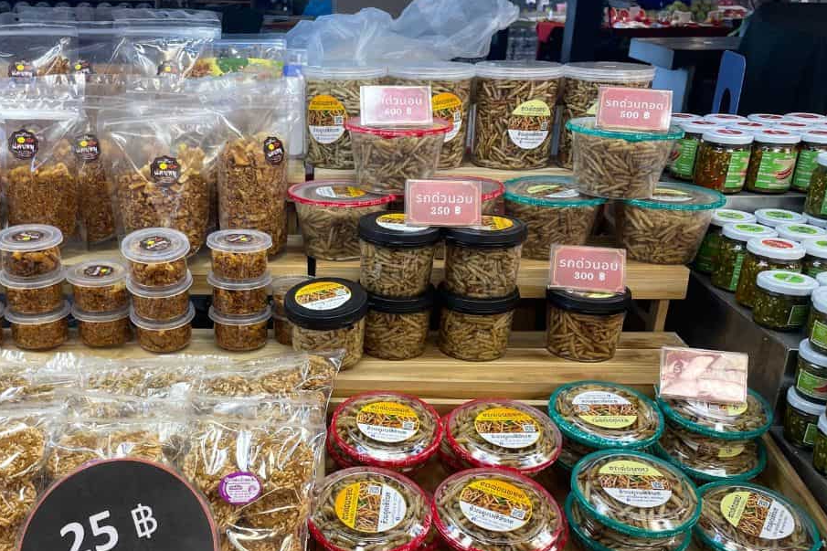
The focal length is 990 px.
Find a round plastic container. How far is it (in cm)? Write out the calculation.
Position in the image: (498, 519)
Edges: (434, 500), (567, 539)
Size in the image = √((567 − 434)² + (539 − 500)²) = 139 px
Real size ≈ 13.1 cm
Depth = focal length × real size ÷ size in the image = 990 × 13.1 ÷ 139 = 93.3 cm
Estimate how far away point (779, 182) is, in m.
1.368
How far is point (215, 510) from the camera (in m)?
0.882
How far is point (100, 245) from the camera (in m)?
1.339
